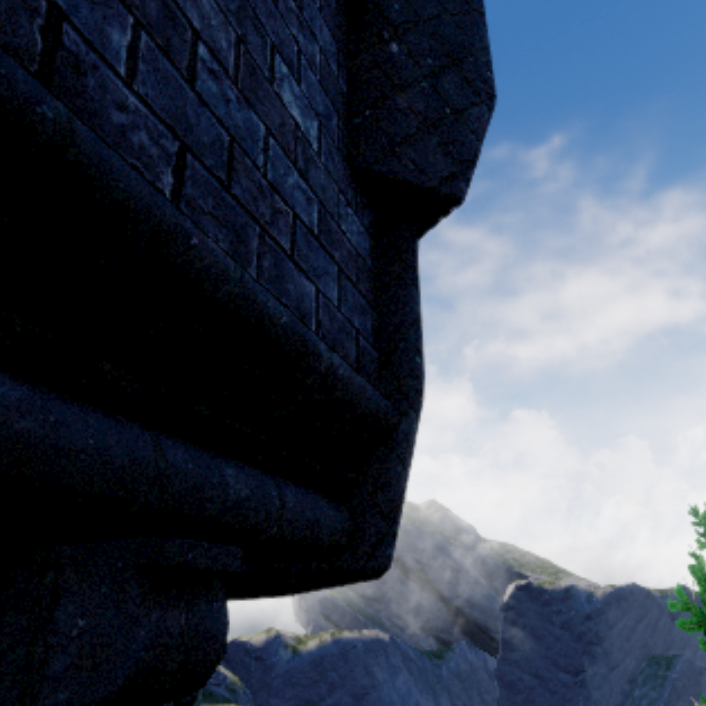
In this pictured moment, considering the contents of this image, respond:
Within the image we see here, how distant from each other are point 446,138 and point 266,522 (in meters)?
1.73

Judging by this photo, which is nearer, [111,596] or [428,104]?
[111,596]

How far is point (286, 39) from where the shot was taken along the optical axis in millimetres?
2129

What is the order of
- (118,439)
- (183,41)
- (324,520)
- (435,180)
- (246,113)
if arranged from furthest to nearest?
(435,180)
(324,520)
(246,113)
(183,41)
(118,439)

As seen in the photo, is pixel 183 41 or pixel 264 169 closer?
pixel 183 41

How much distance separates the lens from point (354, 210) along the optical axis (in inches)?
103

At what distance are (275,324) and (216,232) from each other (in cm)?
25

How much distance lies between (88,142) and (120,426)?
51cm

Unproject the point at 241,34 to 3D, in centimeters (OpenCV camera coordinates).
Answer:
(-28, -83, 182)

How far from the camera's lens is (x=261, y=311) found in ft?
5.34

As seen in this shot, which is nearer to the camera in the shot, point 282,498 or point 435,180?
point 282,498

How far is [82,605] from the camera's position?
60.8 inches

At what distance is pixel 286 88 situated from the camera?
2.08m

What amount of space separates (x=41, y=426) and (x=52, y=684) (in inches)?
24.0

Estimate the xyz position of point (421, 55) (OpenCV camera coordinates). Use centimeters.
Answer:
(30, -130, 296)

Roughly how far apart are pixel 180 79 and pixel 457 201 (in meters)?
1.53

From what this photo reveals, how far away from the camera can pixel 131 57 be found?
1338mm

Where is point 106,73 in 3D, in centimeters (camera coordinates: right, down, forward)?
(-42, -49, 126)

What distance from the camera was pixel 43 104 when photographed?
1.02 meters

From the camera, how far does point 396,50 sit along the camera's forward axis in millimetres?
2898

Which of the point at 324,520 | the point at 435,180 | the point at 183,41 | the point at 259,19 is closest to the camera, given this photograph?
the point at 183,41

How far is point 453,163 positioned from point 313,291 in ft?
3.48

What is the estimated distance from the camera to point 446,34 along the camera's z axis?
3.08 metres
